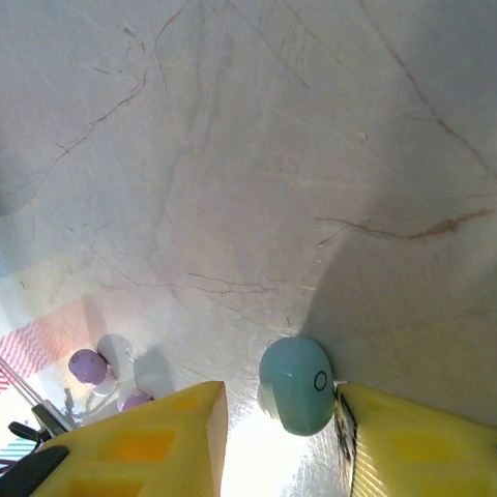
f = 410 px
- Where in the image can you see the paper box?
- I can't find the paper box in this picture.
